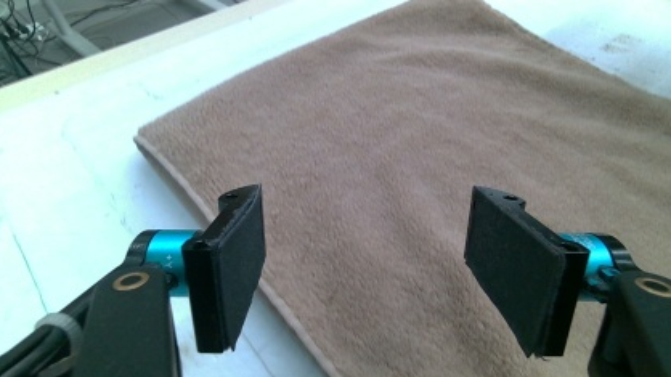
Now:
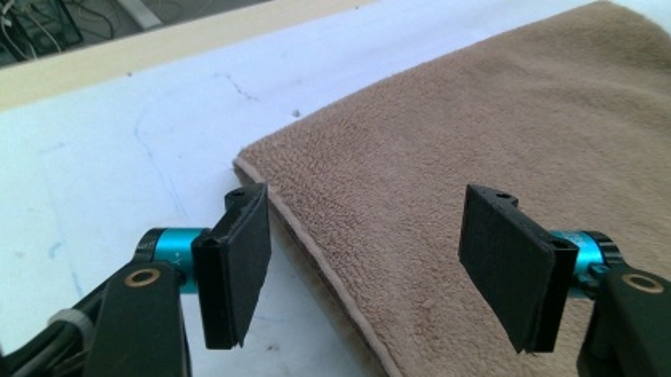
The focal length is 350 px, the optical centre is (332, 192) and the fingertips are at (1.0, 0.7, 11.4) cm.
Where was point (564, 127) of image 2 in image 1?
[401, 83]
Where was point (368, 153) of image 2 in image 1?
[235, 118]
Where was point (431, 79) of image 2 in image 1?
[291, 61]
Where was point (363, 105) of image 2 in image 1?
[232, 85]
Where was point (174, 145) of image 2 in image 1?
[94, 138]
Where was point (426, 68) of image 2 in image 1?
[288, 53]
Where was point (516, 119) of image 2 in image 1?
[363, 83]
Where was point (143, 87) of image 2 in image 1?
[68, 100]
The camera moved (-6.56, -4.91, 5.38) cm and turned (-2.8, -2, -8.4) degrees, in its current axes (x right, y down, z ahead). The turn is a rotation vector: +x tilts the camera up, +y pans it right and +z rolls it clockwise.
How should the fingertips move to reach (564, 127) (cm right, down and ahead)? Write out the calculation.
Match in image 1: (401, 83)
Lens distortion: small
With the camera's turn undone = (401, 83) rotated by (2.8, 2, 8.4) degrees = (432, 76)
Parallax in x = 432 − 564 = -132 px
Pixels from centre = 432 − 332 = 100 px
Depth = (focal length × move right − pixels from centre × move ahead) / parallax = (350 × (-6.56) − 100 × 5.38) / (-132) = (-2296 − 538) / (-132) = -2834 / (-132) = 21.5 cm
Right of the camera ≈ 14.4 cm
Down from the camera ≈ -4.1 cm
Offset = (right, down, depth) − fingertips = (14.4, -4.1, 21.5) − (1.0, 0.7, 11.4) = (13.4, -4.8, 10.1) cm
Is that point where the fingertips would close? no
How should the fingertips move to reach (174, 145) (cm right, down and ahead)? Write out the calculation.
Match in image 1: (94, 138)
Lens distortion: small
With the camera's turn undone = (94, 138) rotated by (2.8, 2, 8.4) degrees = (120, 89)
Parallax in y = 89 − 145 = -56 px
Pixels from centre = 89 − 192 = -103 px
Depth = (focal length × move down − pixels from centre × move ahead) / parallax = (350 × (-4.91) − (-103) × 5.38) / (-56) = (-1718.5 − (-554.14)) / (-56) = -1164.36 / (-56) = 20.8 cm
Right of the camera = (x − centre x) × depth / focal length = (174 − 332) × 20.8 / 350 = -9.4 cm
Down from the camera = (y − centre y) × depth / focal length = (145 − 192) × 20.8 / 350 = -2.8 cm
Offset = (right, down, depth) − fingertips = (-9.4, -2.8, 20.8) − (1.0, 0.7, 11.4) = (-10.4, -3.5, 9.4) cm
Is that point where the fingertips would close? no
